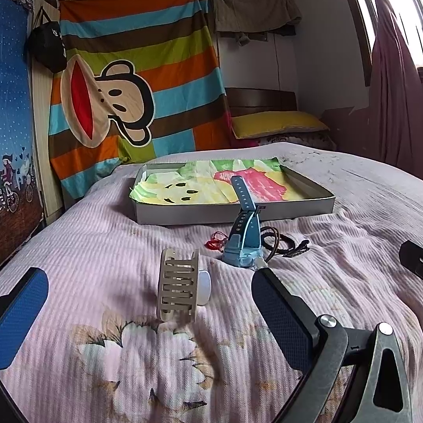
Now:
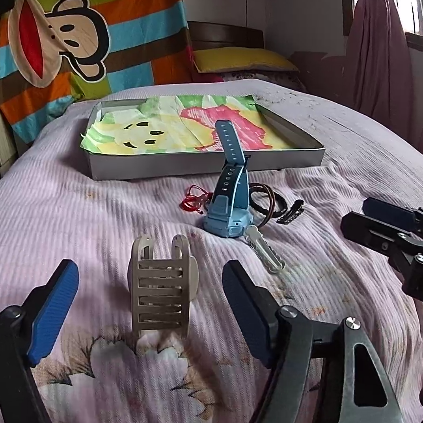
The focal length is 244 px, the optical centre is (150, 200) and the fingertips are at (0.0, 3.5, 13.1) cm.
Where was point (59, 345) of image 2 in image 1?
[100, 320]
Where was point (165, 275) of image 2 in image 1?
[183, 270]
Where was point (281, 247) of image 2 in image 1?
[281, 272]
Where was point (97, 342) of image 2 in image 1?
[129, 325]
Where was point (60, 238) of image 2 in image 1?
[110, 256]
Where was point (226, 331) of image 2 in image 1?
[227, 323]
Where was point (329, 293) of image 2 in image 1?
[319, 302]
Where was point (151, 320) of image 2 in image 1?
[170, 303]
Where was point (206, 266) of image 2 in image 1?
[218, 283]
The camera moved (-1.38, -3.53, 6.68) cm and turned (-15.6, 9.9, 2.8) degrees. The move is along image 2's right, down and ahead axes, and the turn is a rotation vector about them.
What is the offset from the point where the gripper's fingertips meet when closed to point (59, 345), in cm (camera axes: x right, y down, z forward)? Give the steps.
In image 1: (100, 320)
Lens distortion: too large to triangulate
Depth by eye ≈ 11.5 cm
Right of the camera ≈ -5.2 cm
Down from the camera ≈ 8.3 cm
Offset = (right, down, depth) − fingertips = (-5.2, 8.3, 11.5) − (0.0, 3.5, 13.1) = (-5.2, 4.8, -1.6) cm
Is that point where the fingertips would close? no
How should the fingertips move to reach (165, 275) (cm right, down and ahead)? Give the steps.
In image 1: (183, 270)
Lens distortion: small
With the camera's turn undone = (183, 270) rotated by (15.6, -9.9, -2.8) degrees = (142, 201)
Shift in y = 201 − 275 = -74 px
Pixels from centre = 201 − 200 = 1 px
Depth = (focal length × move down − pixels from centre × move ahead) / shift = (244 × (-3.53) − 1 × 6.68) / (-74) = (-861.32 − 6.68) / (-74) = -868 / (-74) = 11.7 cm
Right of the camera = (x − centre x) × depth / focal length = (165 − 150) × 11.7 / 244 = 0.7 cm
Down from the camera = (y − centre y) × depth / focal length = (275 − 200) × 11.7 / 244 = 3.6 cm
Offset = (right, down, depth) − fingertips = (0.7, 3.6, 11.7) − (0.0, 3.5, 13.1) = (0.7, 0.1, -1.4) cm
Is that point where the fingertips would close? yes
